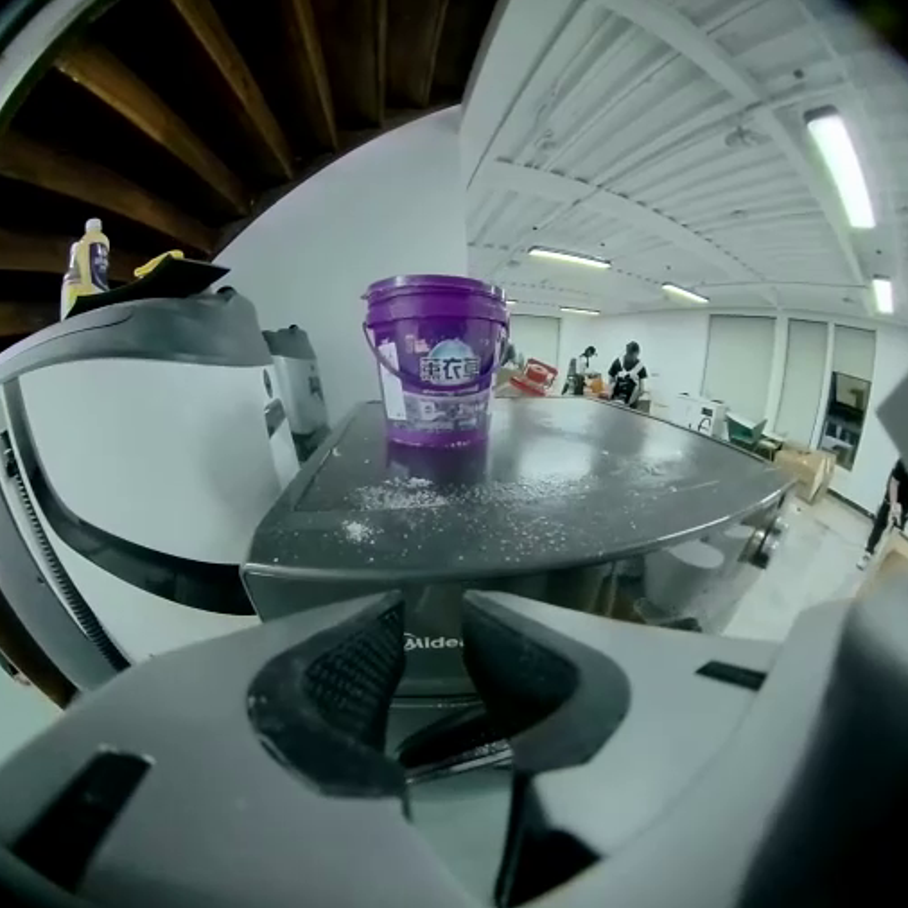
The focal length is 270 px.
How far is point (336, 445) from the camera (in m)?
0.312
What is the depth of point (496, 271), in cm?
426.6
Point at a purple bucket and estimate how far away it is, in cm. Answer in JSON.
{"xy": [435, 331], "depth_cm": 24.8}
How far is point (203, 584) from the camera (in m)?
0.286
